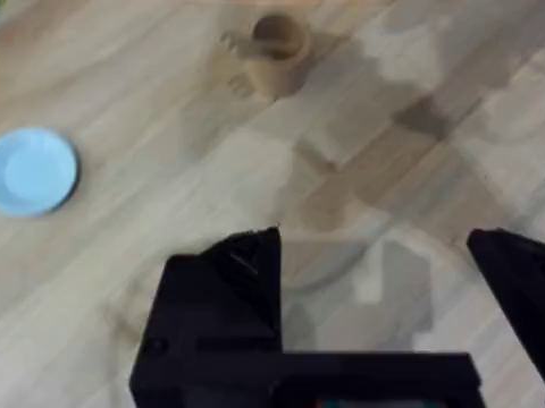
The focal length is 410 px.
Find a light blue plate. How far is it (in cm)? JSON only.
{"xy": [28, 170], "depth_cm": 36.1}
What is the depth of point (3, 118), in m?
0.374
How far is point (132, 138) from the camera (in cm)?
37.8
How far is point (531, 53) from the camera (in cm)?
42.4
